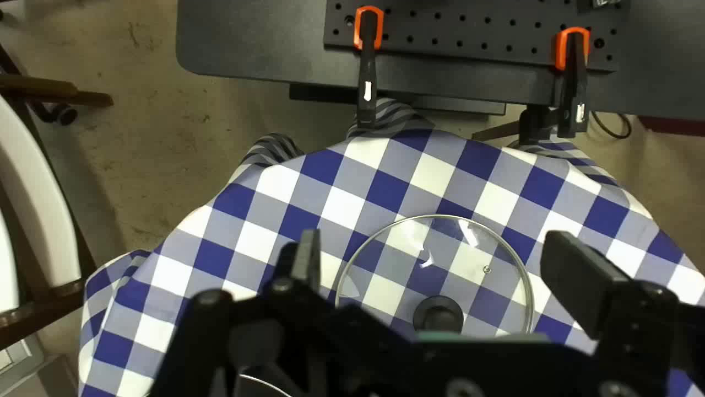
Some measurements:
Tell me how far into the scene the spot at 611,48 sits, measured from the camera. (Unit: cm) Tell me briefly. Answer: About 47.5 centimetres from the camera.
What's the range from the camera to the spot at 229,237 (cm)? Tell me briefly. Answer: Estimated at 54.1 centimetres.
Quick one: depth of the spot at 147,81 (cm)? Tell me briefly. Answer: Roughly 136.3 centimetres.
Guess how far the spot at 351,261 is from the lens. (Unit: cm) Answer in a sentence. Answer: That's 52.8 centimetres.
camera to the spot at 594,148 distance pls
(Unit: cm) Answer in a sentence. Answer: I'd estimate 127.3 centimetres.
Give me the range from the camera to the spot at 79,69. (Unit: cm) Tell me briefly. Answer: Around 136.7 centimetres.
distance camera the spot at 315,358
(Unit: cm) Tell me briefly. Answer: Estimated at 9.6 centimetres.
